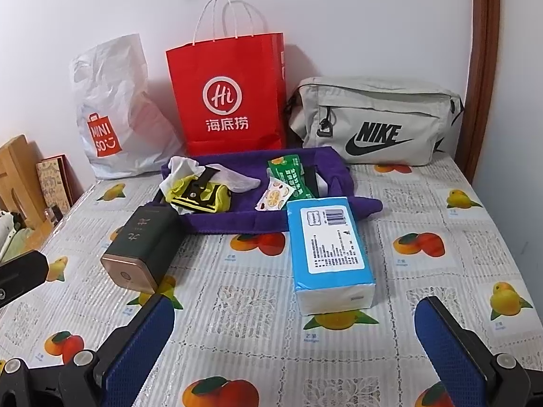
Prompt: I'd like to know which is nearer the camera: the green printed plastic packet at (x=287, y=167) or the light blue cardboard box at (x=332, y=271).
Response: the light blue cardboard box

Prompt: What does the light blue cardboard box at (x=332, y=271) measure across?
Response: 87 mm

